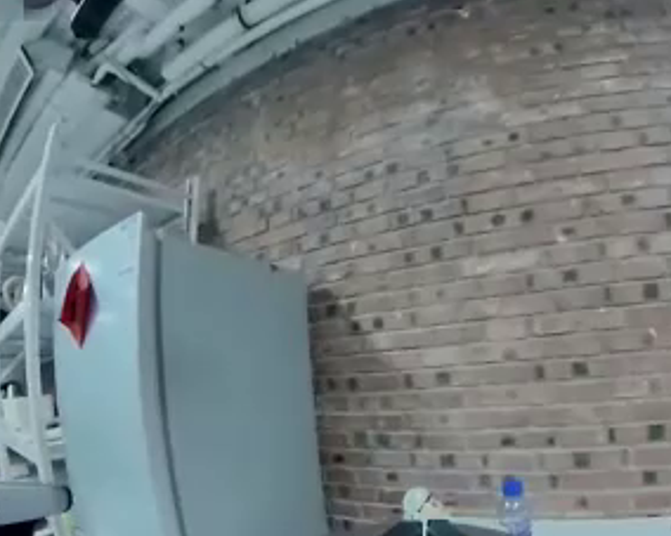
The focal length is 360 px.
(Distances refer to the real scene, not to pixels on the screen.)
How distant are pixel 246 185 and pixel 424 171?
73.5cm

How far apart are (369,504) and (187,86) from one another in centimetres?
214.8

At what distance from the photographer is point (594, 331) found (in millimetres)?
702

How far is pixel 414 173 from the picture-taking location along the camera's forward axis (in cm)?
106.5

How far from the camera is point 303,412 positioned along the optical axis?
989 mm

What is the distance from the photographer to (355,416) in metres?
1.015

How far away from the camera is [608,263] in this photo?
71.7cm

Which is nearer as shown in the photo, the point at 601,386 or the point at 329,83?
the point at 601,386

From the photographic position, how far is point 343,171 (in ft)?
3.976

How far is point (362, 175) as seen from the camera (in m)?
1.167

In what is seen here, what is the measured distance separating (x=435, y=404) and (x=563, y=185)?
0.685 meters

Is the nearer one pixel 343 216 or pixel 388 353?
pixel 388 353

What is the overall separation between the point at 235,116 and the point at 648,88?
1.540 m

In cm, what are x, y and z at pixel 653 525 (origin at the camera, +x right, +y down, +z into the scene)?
(71.4, 56.9, 46.9)

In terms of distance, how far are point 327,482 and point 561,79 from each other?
1429 millimetres

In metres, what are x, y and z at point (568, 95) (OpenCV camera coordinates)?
(0.612, -0.519, 0.856)

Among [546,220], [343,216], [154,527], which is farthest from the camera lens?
[343,216]

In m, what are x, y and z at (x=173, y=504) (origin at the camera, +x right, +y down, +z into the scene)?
(-0.334, 0.427, 0.587)

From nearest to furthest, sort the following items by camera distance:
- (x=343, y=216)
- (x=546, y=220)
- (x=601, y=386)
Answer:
(x=601, y=386), (x=546, y=220), (x=343, y=216)

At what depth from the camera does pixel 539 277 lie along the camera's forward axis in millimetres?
805

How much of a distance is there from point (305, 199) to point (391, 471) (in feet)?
3.051

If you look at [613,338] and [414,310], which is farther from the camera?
[414,310]

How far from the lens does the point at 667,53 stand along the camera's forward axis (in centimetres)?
71.6
